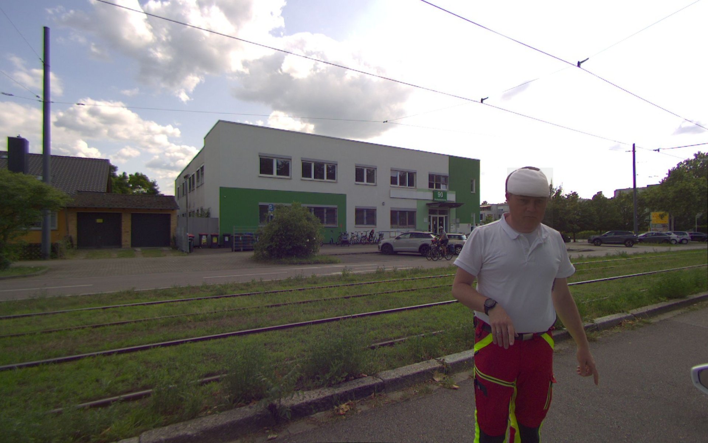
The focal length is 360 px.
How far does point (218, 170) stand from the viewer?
27.2 metres

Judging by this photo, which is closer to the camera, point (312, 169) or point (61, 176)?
point (61, 176)

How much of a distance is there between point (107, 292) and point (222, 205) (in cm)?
2044

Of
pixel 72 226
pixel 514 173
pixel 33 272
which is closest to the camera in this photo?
pixel 514 173

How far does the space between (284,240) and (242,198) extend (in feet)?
37.6

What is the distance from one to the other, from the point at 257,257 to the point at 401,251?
10.0m

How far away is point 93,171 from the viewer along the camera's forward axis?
28942mm

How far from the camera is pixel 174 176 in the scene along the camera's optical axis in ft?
170

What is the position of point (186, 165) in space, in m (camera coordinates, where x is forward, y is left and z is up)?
(41.14, 19.26, 6.43)

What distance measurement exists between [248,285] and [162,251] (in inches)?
598

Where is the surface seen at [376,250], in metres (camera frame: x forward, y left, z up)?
(25.06, -1.38, -1.72)

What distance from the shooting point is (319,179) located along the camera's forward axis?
104ft

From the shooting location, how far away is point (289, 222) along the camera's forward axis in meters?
18.5

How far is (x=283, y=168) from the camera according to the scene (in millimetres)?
33524

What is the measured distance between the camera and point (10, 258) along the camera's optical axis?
14199mm

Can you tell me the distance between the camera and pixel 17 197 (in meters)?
13.4

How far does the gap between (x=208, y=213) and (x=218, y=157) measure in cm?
542

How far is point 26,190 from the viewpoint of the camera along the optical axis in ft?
44.6

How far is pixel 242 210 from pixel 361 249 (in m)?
10.2

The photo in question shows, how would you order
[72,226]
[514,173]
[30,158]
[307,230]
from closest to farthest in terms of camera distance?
[514,173] → [307,230] → [72,226] → [30,158]

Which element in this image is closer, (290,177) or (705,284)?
(705,284)

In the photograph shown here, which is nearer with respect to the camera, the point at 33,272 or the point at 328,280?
the point at 328,280

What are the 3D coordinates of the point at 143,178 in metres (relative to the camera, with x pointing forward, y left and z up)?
(42.43, 24.94, 5.12)
